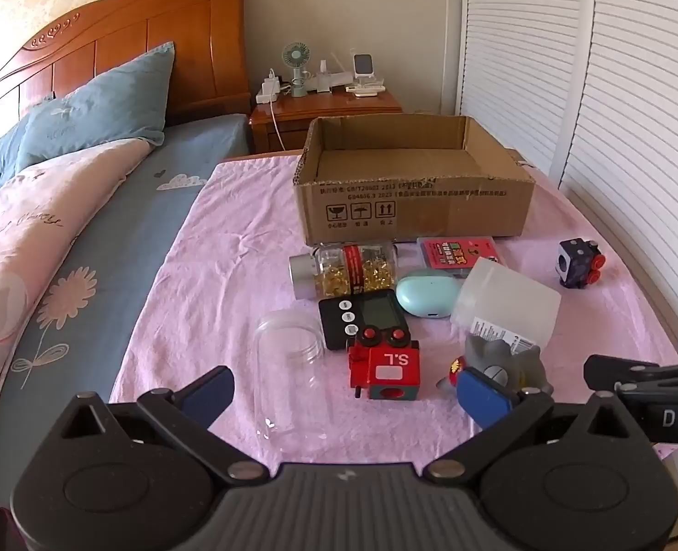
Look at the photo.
Give the depth of the dark toy train at pixel [577, 266] relative to the camera. Use a full sentence. From the lens, the dark toy train at pixel [577, 266] is about 279 millimetres away.
Can you measure the red card pack at pixel [460, 253] to the surface at [508, 158]? Use a full sentence. The distance from the red card pack at pixel [460, 253] to the surface at [508, 158] is 151 millimetres.
Find the depth of the frosted white container at pixel [506, 306]. Use a full sentence. The frosted white container at pixel [506, 306] is at a depth of 243 millimetres.
